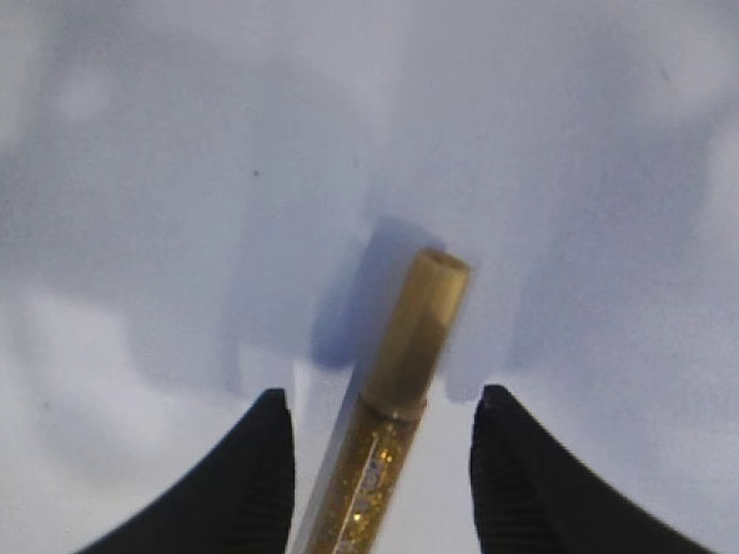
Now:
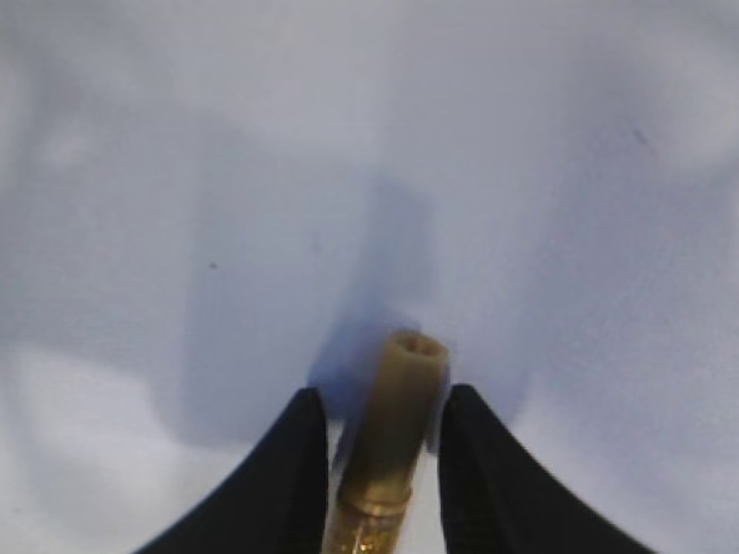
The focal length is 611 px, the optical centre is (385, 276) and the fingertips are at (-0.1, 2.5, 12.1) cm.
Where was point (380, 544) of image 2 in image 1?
[395, 450]
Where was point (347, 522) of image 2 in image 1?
[367, 422]
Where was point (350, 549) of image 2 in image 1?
[367, 451]
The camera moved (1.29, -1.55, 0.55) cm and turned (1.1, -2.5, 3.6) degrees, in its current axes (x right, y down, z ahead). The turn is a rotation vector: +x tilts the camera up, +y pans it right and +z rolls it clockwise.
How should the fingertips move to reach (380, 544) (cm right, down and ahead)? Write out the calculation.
In image 1: (395, 450)
Lens distortion: small
With the camera's turn undone = (395, 450) rotated by (-1.1, 2.5, -3.6) degrees = (433, 461)
Parallax in y = 461 - 544 = -83 px
Pixels from centre = 461 - 276 = 185 px
Depth = (focal length × move down - pixels from centre × move ahead) / parallax = (611 × (-1.55) - 185 × 0.55) / (-83) = (-947.05 - 101.75) / (-83) = -1048.8 / (-83) = 12.6 cm
Right of the camera = (x - centre x) × depth / focal length = (380 - 385) × 12.6 / 611 = -0.1 cm
Down from the camera = (y - centre y) × depth / focal length = (544 - 276) × 12.6 / 611 = 5.5 cm
Offset = (right, down, depth) - fingertips = (-0.1, 5.5, 12.6) - (-0.1, 2.5, 12.1) = (0.0, 3.0, 0.5) cm
Between the fingers? no
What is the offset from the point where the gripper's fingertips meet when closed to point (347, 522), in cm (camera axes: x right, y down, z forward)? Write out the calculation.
In image 1: (367, 422)
Lens distortion: small
With the camera's turn undone = (367, 422) rotated by (-1.1, 2.5, -3.6) degrees = (403, 434)
Parallax in y = 434 - 522 = -88 px
Pixels from centre = 434 - 276 = 158 px
Depth = (focal length × move down - pixels from centre × move ahead) / parallax = (611 × (-1.55) - 158 × 0.55) / (-88) = (-947.05 - 86.9) / (-88) = -1033.95 / (-88) = 11.7 cm
Right of the camera = (x - centre x) × depth / focal length = (347 - 385) × 11.7 / 611 = -0.7 cm
Down from the camera = (y - centre y) × depth / focal length = (522 - 276) × 11.7 / 611 = 4.7 cm
Offset = (right, down, depth) - fingertips = (-0.7, 4.7, 11.7) - (-0.1, 2.5, 12.1) = (-0.6, 2.2, -0.4) cm
Between the fingers? maybe
